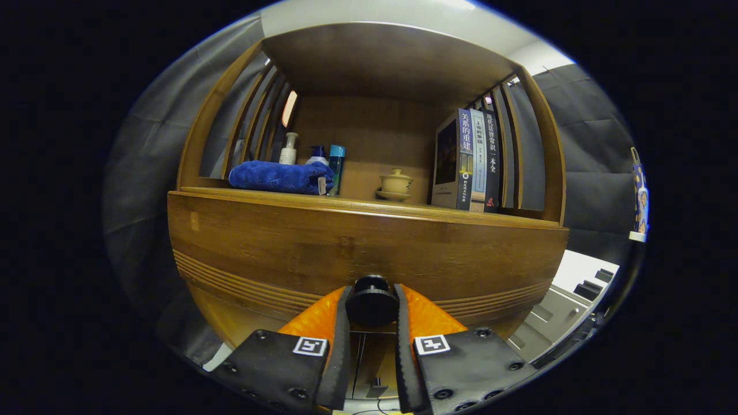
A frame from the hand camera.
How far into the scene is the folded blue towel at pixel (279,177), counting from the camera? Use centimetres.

28.6 cm

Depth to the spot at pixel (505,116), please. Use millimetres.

324 mm

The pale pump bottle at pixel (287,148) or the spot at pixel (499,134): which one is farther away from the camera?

the pale pump bottle at pixel (287,148)

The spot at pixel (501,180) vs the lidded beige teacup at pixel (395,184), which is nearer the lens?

the spot at pixel (501,180)

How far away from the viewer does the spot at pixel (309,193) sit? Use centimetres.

31.2 cm

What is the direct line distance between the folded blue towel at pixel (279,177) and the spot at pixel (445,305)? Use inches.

12.7 in

